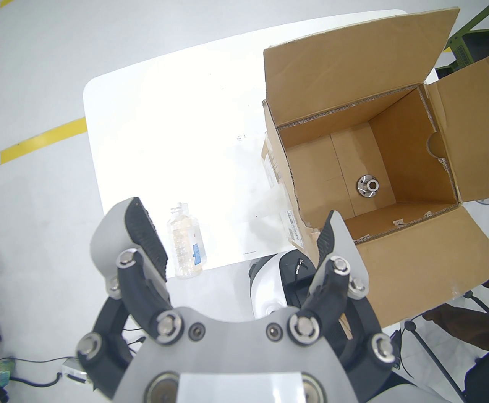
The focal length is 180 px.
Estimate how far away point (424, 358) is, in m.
1.03
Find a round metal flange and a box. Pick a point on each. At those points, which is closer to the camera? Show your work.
Round metal flange: pixel (367, 185), depth: about 43.7 cm
Box: pixel (352, 108), depth: about 32.3 cm
Comparison: 32.3 < 43.7
Answer: box
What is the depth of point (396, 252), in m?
0.28
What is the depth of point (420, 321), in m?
1.04
